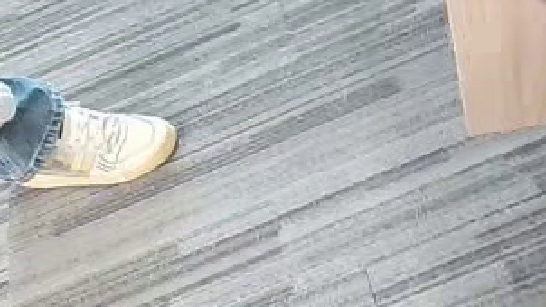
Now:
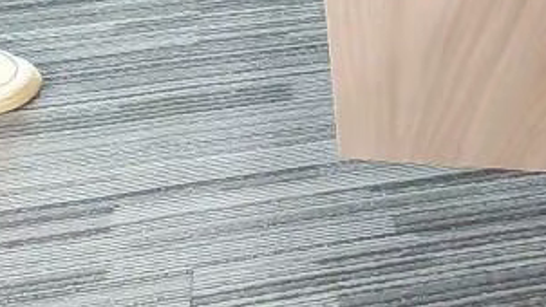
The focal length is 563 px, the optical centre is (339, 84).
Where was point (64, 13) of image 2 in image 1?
[171, 65]
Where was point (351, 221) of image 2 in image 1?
[495, 191]
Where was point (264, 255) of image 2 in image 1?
[425, 241]
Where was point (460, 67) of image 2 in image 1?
out of view
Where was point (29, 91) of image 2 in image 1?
[170, 144]
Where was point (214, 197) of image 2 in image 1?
[362, 199]
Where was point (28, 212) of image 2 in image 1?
[206, 251]
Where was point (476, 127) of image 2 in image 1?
out of view
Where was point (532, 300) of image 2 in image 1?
out of view
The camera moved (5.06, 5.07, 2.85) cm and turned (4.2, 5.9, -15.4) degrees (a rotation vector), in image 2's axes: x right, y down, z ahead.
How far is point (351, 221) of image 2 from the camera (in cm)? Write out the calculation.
Same point in image 1: (495, 191)
Lens distortion: small
Corrected for the turn = (495, 191) rotated by (-4.2, -5.9, 15.4) degrees = (398, 262)
Disparity in x = 398 − 351 = 47 px
Pixels from centre = 398 − 339 = 59 px
Depth = (focal length × move right − pixels from centre × move ahead) ÷ disparity = (563 × 5.06 − 59 × 2.85) ÷ 47 = (2848.78 − 168.15) ÷ 47 = 2680.63 ÷ 47 = 57.0 cm
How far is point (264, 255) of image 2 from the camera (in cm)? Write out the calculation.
Same point in image 1: (425, 241)
Lens distortion: small
Corrected for the turn = (425, 241) rotated by (-4.2, -5.9, 15.4) degrees = (317, 295)
Disparity in x = 317 − 264 = 53 px
Pixels from centre = 317 − 339 = -22 px
Depth = (focal length × move right − pixels from centre × move ahead) ÷ disparity = (563 × 5.06 − (-22) × 2.85) ÷ 53 = (2848.78 − (-62.7)) ÷ 53 = 2911.48 ÷ 53 = 54.9 cm
